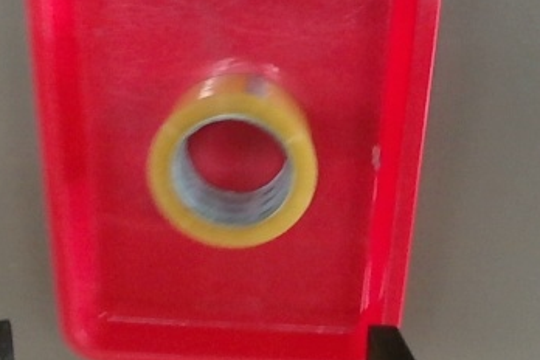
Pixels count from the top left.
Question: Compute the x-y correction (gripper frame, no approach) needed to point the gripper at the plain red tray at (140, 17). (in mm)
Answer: Aligning the claw with the plain red tray at (140, 17) in gripper coordinates takes 53 millimetres to the left and 101 millimetres up.

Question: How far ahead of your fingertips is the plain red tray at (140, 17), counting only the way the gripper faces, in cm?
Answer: 27.0 centimetres ahead.

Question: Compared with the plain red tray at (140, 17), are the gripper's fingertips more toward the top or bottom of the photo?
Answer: The gripper's fingertips are closer to the bottom edge than the plain red tray at (140, 17).

